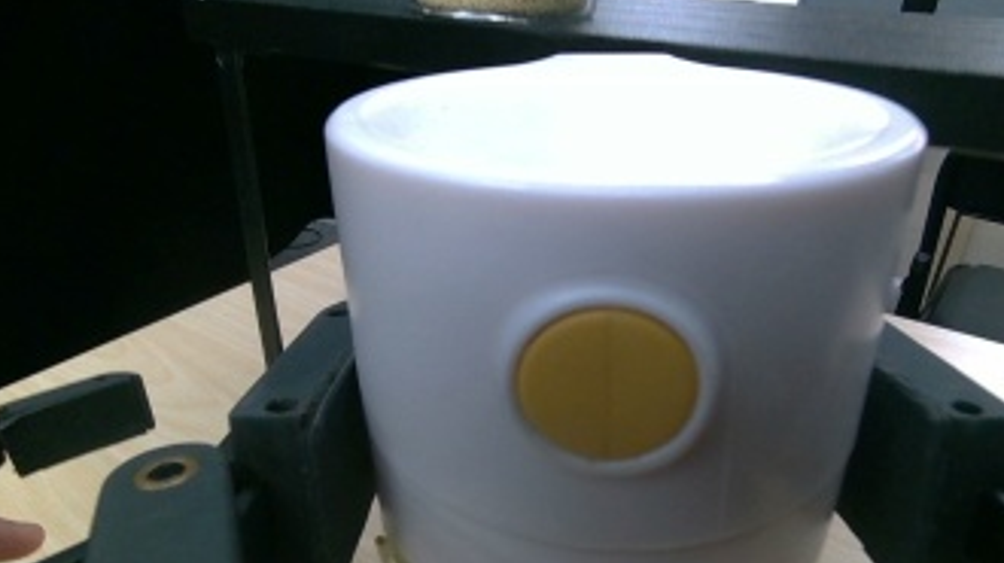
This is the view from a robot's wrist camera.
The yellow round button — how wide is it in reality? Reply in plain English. Something like 1.5 centimetres.
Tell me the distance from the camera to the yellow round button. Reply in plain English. About 5.5 centimetres from the camera.
